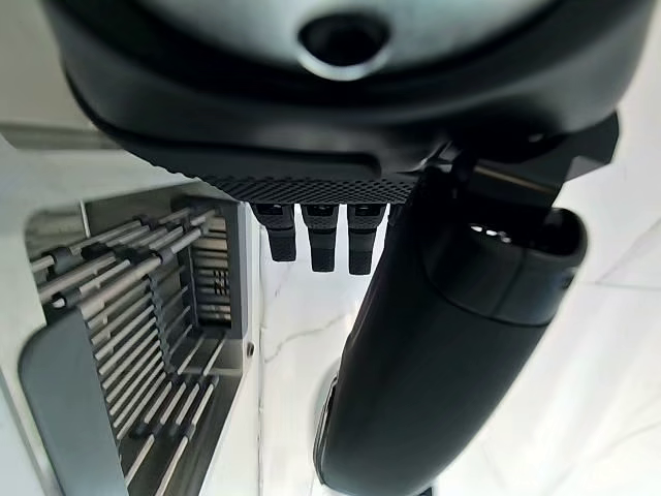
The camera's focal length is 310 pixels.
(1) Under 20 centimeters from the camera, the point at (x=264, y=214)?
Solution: Yes
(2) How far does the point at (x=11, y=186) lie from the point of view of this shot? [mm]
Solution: The camera is separated from the point at (x=11, y=186) by 110 millimeters.
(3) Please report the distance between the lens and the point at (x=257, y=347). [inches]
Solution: In camera coordinates, the point at (x=257, y=347) has a depth of 28 inches.
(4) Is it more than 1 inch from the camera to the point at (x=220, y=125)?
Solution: Yes
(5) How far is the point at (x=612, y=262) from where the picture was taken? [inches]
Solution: From the viewpoint of this photo, the point at (x=612, y=262) is 24 inches away.
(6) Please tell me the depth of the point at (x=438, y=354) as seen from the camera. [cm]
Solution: The distance from the camera to the point at (x=438, y=354) is 7 centimeters.
